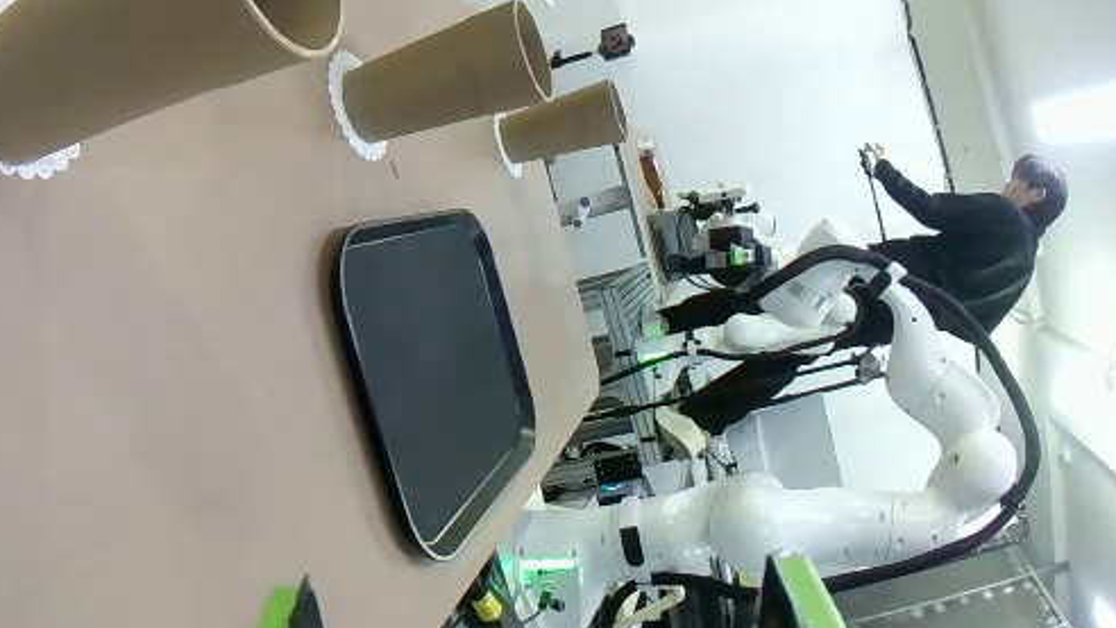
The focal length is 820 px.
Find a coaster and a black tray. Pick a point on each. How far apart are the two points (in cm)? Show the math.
Coaster: at (370, 150), depth ≈ 67.6 cm
Black tray: at (420, 304), depth ≈ 69.5 cm
Gap across the image ≈ 13.7 cm
Depth gap = 69.5 - 67.6 = 1.9 cm
Straight-line distance = √(gap across the image² + depth gap²) = √(13.7² + 1.9²) = 13.8 cm
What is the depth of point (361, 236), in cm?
59.5
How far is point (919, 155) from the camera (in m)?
3.31
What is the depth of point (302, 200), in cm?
54.5
